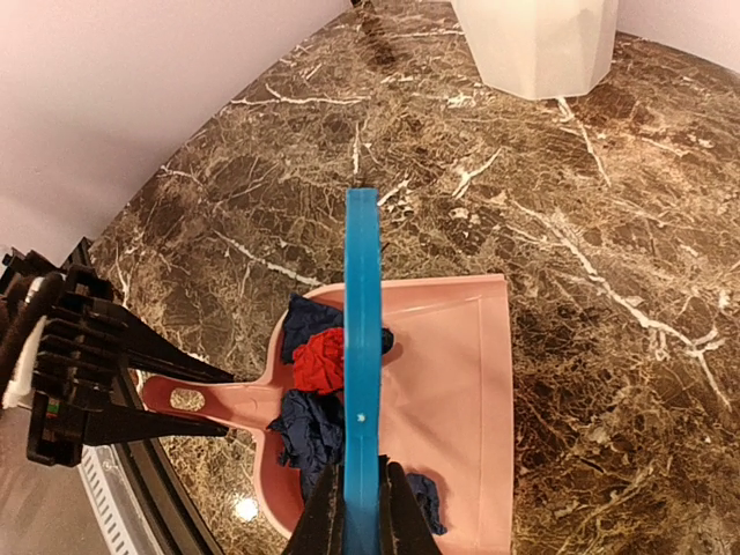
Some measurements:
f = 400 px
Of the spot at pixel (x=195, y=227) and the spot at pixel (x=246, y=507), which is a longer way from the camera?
the spot at pixel (x=195, y=227)
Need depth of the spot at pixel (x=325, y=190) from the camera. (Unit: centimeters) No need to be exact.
39 centimeters
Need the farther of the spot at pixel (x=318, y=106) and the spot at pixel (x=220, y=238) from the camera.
the spot at pixel (x=318, y=106)
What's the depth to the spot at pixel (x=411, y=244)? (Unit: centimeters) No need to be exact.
32 centimeters
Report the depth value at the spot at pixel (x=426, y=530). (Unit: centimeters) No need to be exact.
6 centimeters
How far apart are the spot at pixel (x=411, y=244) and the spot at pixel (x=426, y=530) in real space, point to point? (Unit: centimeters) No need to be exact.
27 centimeters
